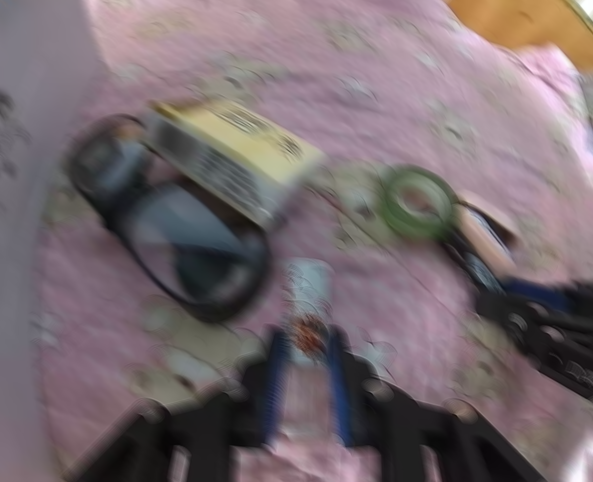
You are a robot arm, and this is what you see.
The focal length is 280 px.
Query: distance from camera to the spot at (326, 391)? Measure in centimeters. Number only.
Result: 11.3
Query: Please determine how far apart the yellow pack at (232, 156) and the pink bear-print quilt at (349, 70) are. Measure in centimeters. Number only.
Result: 15.6
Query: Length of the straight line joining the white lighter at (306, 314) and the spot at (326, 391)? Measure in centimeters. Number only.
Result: 3.8
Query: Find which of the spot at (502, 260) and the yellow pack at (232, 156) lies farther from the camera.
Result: spot at (502, 260)
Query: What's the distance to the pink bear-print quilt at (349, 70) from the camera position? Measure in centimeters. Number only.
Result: 19.3
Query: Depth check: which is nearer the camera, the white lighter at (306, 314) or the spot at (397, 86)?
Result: white lighter at (306, 314)
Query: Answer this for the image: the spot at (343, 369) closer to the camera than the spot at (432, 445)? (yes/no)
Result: No.
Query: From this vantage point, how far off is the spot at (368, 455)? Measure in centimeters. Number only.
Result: 10.8
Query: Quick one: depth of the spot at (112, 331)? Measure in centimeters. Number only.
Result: 10.9
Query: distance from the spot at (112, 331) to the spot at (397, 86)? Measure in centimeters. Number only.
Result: 26.3
